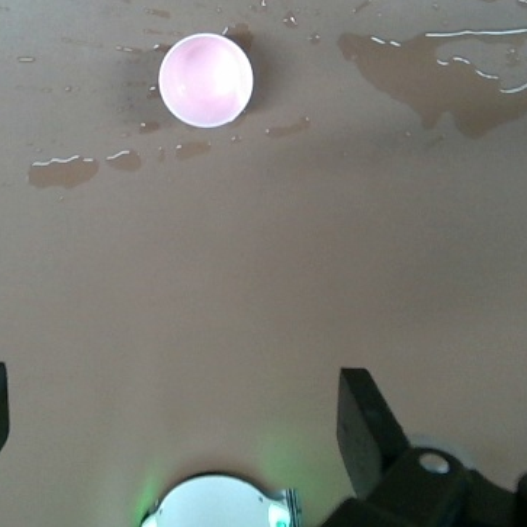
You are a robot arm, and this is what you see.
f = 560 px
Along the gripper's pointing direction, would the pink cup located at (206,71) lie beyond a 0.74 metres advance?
no
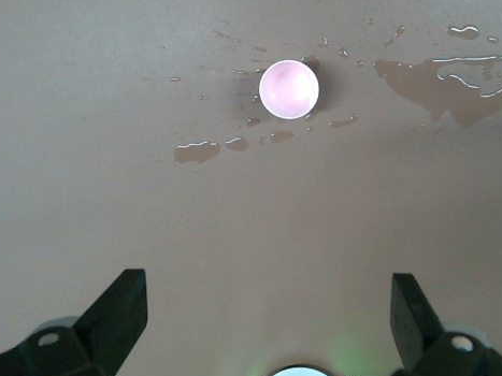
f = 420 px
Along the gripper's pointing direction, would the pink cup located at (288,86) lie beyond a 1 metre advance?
no
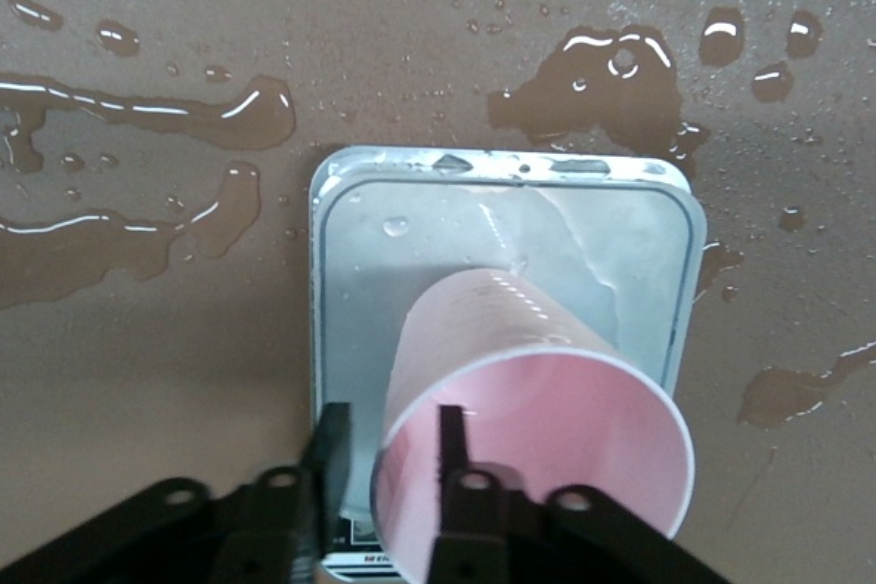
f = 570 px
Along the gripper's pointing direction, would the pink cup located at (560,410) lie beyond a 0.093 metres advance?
no
